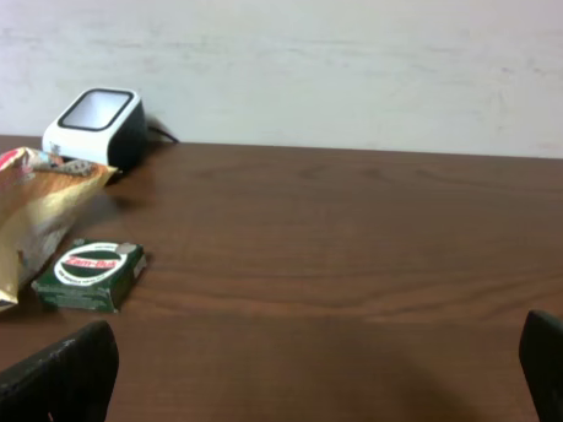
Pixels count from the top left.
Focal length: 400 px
Q1. How far would my fingertips travel in a straight line to get to the green ointment box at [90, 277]? No need to be exact.
A1. 11 in

